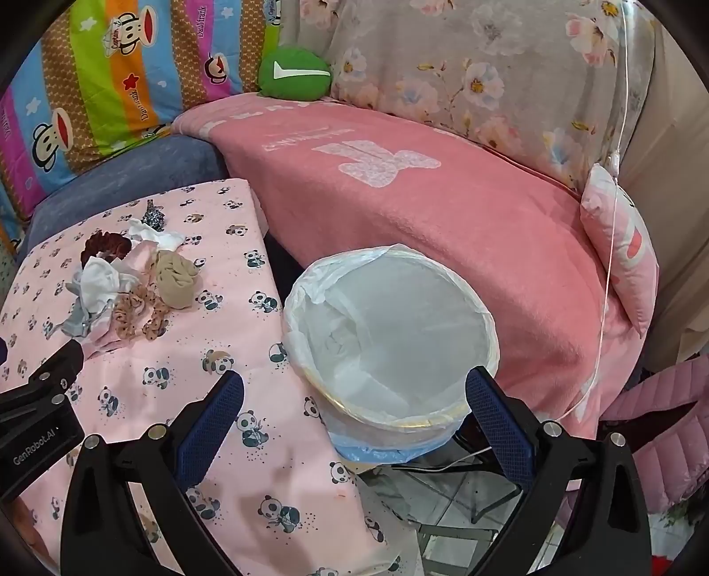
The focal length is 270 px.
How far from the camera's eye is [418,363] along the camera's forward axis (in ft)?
1.52

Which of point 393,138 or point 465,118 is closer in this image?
point 393,138

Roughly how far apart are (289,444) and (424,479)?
840mm

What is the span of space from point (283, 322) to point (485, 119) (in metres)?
0.93

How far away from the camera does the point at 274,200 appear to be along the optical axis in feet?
1.91

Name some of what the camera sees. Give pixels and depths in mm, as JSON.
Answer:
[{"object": "lined bin", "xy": [390, 337], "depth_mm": 488}]

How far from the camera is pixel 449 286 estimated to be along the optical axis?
36.8cm

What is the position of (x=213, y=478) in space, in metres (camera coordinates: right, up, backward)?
(-0.122, -0.154, -0.174)

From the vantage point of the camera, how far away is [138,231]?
0.31 metres

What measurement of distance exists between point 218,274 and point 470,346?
0.34 m

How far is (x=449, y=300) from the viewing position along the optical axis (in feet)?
1.24

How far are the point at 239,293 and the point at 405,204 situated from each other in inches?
11.45

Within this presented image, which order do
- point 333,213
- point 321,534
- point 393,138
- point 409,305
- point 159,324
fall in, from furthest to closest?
point 393,138 → point 333,213 → point 409,305 → point 159,324 → point 321,534

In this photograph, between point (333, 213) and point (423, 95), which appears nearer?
point (333, 213)

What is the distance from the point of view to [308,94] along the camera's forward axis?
984 mm

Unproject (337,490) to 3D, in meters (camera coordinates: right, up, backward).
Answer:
(-0.015, -0.160, -0.189)

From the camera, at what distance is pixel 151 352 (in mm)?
238

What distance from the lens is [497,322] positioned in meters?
0.37
